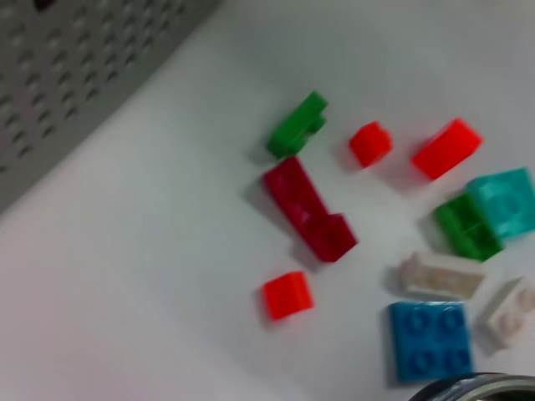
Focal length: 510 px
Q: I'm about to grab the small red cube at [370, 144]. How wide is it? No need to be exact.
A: Around 2 cm across.
